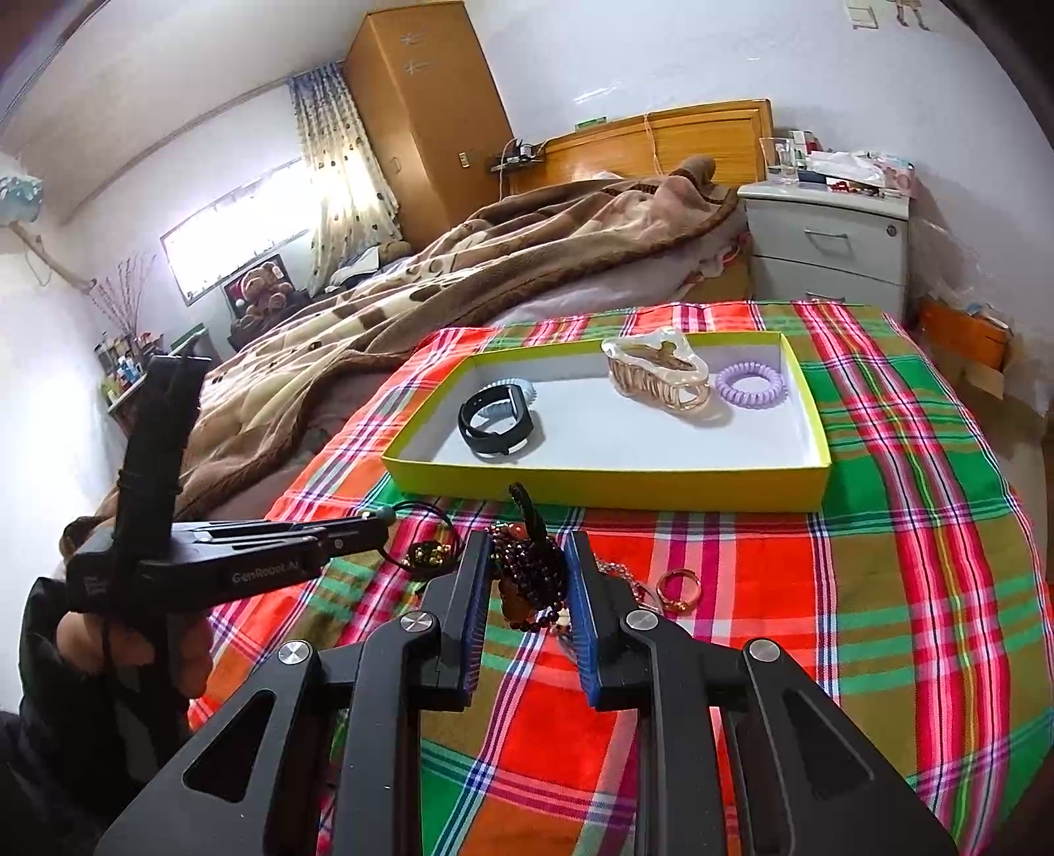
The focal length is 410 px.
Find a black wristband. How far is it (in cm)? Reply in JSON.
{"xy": [481, 441], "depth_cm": 28.3}
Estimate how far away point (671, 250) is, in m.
0.670
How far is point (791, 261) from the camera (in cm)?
68.7
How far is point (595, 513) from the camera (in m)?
0.225
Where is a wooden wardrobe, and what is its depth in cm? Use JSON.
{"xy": [459, 108], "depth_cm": 157.3}
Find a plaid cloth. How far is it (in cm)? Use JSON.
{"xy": [829, 581], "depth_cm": 14.2}
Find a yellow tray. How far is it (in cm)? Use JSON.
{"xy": [598, 447], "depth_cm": 26.5}
